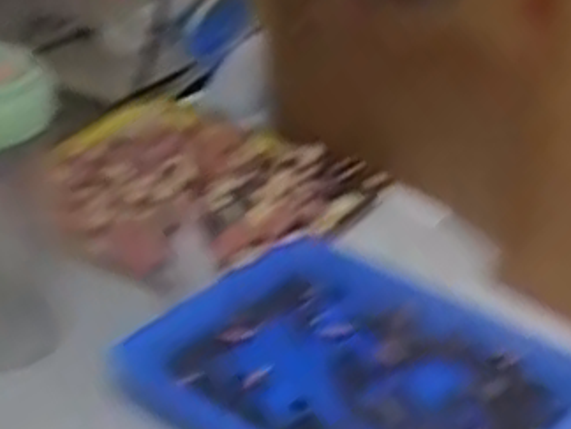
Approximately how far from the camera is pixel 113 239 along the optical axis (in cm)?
68.8

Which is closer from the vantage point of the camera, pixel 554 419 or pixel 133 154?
pixel 554 419

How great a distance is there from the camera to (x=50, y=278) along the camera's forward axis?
61.1 cm

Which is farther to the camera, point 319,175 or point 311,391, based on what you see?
point 319,175

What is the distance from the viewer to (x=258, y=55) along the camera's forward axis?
2.800ft

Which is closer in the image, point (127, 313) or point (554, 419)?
point (554, 419)

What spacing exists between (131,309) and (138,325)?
1.1 centimetres

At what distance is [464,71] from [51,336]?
1.012 feet

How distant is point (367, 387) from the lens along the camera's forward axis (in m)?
0.545

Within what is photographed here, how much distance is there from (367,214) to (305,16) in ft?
0.545

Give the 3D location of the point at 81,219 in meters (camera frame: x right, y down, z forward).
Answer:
(-0.143, 0.004, 0.700)

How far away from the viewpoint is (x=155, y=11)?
102.2 centimetres

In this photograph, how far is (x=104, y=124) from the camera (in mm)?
827

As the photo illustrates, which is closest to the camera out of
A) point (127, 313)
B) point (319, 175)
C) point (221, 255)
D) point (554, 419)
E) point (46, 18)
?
point (554, 419)

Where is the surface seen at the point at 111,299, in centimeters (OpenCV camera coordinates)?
(-10.1, 4.9, 58.2)

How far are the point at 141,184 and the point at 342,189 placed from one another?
0.479 ft

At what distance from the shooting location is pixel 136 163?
764 millimetres

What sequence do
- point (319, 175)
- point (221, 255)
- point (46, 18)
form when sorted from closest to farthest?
1. point (221, 255)
2. point (319, 175)
3. point (46, 18)

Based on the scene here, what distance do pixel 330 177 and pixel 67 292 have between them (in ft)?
0.758

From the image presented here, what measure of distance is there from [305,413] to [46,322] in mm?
167

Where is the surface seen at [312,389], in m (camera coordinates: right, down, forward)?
(0.014, 0.093, 0.545)

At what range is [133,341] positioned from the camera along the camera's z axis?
558mm

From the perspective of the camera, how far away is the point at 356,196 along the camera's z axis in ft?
2.371
